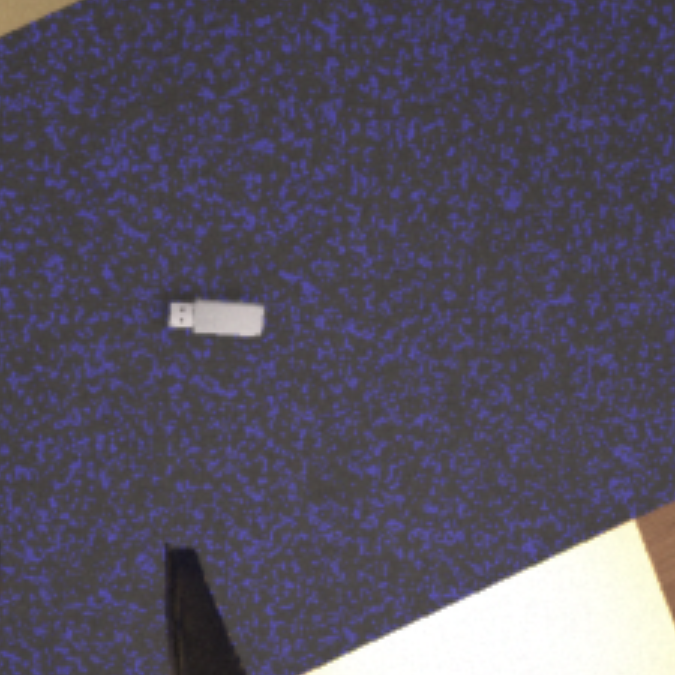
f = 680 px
Of the surface at [607, 298] and the USB stick located at [217, 316], the one sitting further away is the surface at [607, 298].
The z-distance from the camera to the surface at [367, 271] is 37 cm.
Measured from the camera, the farther of the surface at [223, 79] and the surface at [517, 154] is the surface at [517, 154].
The distance between the lens and the surface at [325, 154] is 36 cm.
The camera is separated from the surface at [499, 433] by 41 cm.
The surface at [253, 607] sits 37 cm from the camera.
